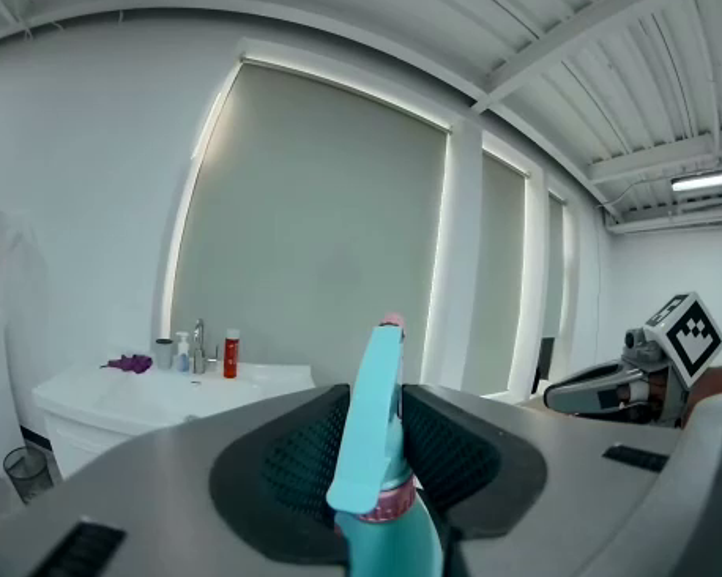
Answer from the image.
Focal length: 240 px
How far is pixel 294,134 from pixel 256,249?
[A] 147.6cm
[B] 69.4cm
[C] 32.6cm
[B] 69.4cm

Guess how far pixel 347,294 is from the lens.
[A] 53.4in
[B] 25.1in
[A] 53.4in

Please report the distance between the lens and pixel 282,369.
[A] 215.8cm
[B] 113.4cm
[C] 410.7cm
[B] 113.4cm

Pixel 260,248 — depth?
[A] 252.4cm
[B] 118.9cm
[B] 118.9cm

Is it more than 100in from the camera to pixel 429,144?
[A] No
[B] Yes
[A] No

